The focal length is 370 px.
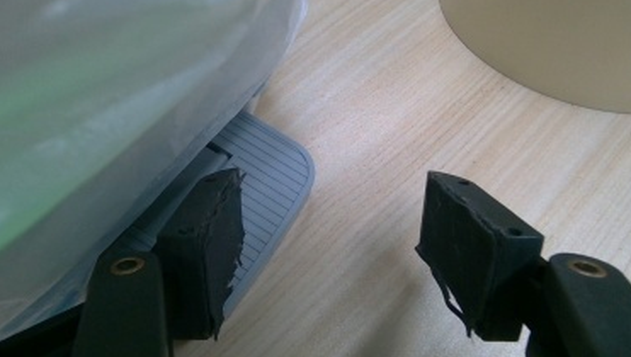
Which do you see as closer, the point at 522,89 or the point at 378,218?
the point at 378,218

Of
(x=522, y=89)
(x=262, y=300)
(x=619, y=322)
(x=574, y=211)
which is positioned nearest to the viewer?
(x=619, y=322)

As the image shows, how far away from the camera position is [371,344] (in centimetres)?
10.4

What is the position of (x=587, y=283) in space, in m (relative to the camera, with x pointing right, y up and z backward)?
(0.045, -0.017, -0.062)

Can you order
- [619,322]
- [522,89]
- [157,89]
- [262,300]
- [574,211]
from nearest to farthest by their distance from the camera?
[619,322] < [157,89] < [262,300] < [574,211] < [522,89]

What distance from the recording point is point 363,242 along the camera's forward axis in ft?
0.40

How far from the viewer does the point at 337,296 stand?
0.363 ft

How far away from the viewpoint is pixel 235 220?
8.6 centimetres

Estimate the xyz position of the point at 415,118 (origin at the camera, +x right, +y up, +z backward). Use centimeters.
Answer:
(4.0, 2.4, -15.0)

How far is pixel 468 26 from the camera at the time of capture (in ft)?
0.57

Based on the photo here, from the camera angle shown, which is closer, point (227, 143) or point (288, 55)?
point (227, 143)

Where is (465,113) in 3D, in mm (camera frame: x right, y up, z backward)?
(61, 27, -153)

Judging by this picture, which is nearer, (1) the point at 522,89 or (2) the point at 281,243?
(2) the point at 281,243

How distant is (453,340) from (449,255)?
0.04m

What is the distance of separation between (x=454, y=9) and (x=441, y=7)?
0.042ft

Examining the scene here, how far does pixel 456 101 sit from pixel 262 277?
107 millimetres

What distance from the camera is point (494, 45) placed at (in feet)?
0.55

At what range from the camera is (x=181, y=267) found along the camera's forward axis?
66 millimetres

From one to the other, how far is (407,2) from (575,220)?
13.0 centimetres

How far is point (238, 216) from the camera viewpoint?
0.09 meters

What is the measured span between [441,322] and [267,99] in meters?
0.10

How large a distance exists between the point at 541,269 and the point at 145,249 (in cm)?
9.2

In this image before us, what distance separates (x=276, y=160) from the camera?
0.417 ft
